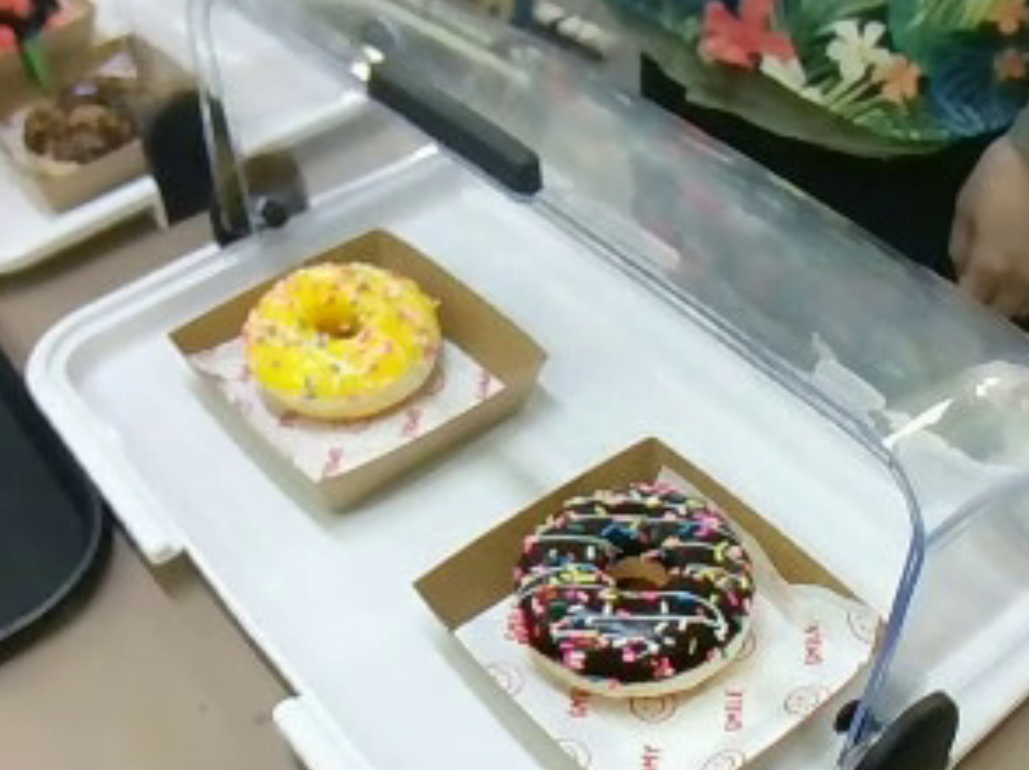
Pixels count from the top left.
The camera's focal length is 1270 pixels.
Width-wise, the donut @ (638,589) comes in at 9.0 centimetres.
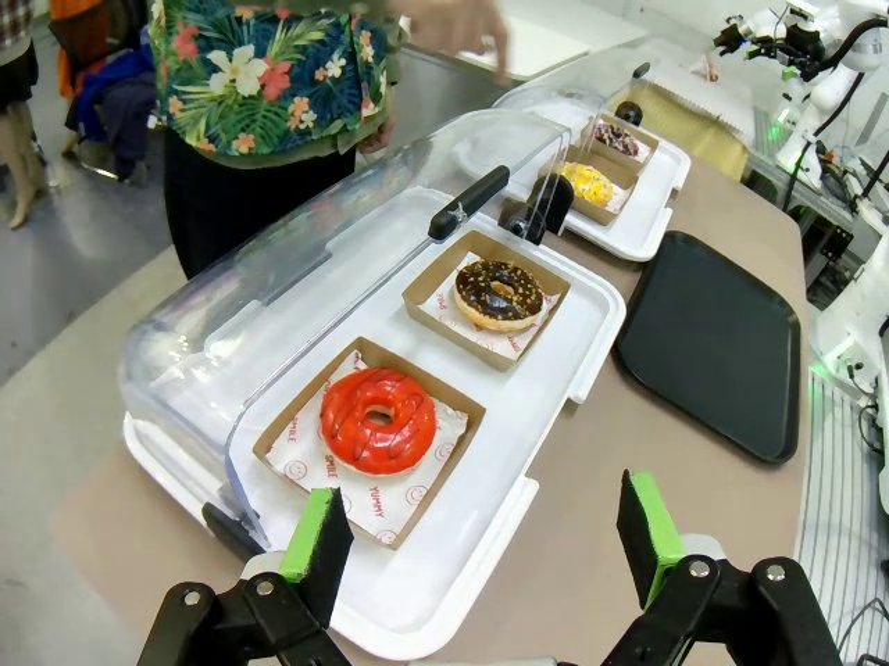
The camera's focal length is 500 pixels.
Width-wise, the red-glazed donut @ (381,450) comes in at 9.1 centimetres.
